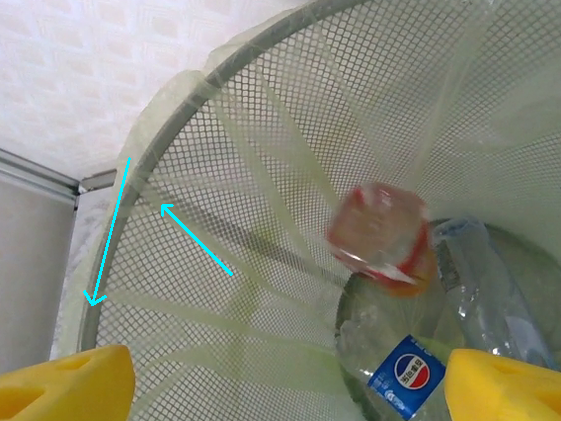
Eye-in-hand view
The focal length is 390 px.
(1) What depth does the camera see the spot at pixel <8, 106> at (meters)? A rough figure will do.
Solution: Around 0.52 meters.
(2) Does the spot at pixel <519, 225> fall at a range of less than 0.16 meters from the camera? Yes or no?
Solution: No.
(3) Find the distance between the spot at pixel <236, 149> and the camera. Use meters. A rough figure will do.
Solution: Around 0.21 meters.
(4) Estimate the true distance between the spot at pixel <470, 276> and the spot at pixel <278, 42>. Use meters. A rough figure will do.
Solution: Around 0.27 meters.
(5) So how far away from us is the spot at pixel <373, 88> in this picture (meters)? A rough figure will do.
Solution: Around 0.20 meters.
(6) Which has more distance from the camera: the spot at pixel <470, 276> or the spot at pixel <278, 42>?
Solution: The spot at pixel <470, 276>.
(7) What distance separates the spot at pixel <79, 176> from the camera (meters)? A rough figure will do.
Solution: Around 0.73 meters.
